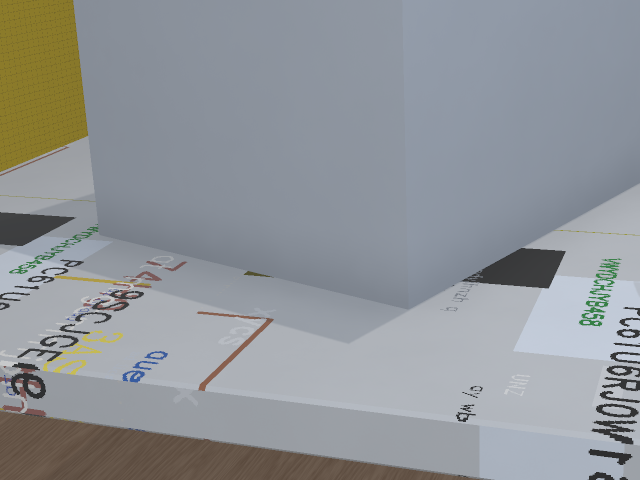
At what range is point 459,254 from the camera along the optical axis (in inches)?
24.99

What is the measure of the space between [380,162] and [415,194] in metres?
0.026

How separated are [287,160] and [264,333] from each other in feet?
0.355

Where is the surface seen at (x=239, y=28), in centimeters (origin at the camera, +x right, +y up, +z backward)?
(-4.6, 12.1, -62.5)

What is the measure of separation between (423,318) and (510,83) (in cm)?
15.9

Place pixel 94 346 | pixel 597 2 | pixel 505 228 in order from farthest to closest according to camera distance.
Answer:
pixel 597 2, pixel 505 228, pixel 94 346

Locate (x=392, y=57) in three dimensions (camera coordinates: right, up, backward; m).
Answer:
(0.037, 0.094, -0.563)

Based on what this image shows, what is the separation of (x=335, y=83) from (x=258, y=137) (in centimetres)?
6.9

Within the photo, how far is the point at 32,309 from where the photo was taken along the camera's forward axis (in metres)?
0.627

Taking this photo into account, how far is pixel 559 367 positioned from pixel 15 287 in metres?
0.333

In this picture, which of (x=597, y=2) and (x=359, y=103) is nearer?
(x=359, y=103)

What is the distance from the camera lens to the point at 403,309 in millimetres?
602

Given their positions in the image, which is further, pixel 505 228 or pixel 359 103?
pixel 505 228

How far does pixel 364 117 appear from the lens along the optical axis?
1.920 feet

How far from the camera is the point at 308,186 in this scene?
2.047ft

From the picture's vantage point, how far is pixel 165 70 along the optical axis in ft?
2.209

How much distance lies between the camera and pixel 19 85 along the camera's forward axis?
3.318m

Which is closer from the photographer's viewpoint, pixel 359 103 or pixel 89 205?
pixel 359 103

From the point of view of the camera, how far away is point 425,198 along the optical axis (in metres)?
0.597

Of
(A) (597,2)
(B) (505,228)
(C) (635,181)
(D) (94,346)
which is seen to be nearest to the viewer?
(D) (94,346)

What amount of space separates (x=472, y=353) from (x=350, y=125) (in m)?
0.141

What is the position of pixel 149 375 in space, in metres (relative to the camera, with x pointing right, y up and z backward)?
(-0.083, -0.066, -0.534)

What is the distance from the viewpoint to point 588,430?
0.462 meters
